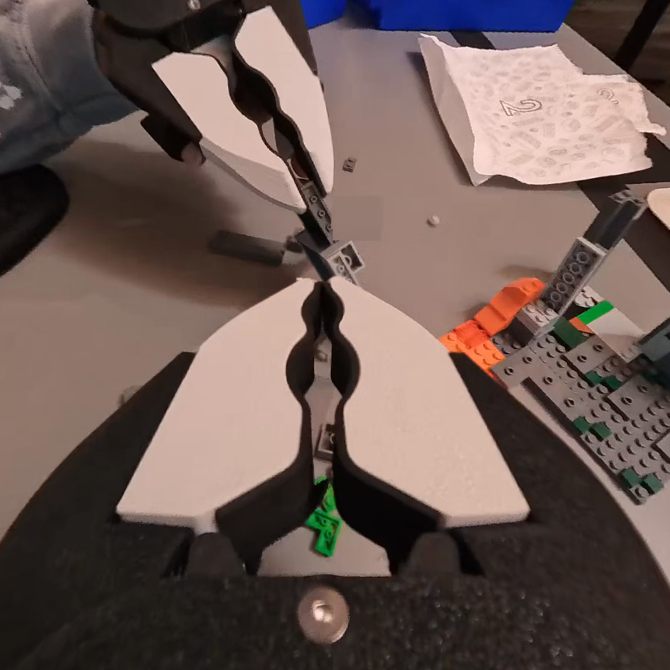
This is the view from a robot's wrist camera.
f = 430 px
Compute the norm of the vector from the light grey brick at (347, 259) to the paper bag at (538, 120).
Answer: About 13.4 inches.
Estimate the distance from the camera to the paper bag at (538, 120).
Answer: About 16.7 inches.
how much further back is pixel (98, 304) compared to the light grey brick at (347, 259)
Answer: About 2.1 inches.
am i right that pixel (662, 235) is further from camera than pixel (461, 65)
Reply YES or NO.
Answer: NO.
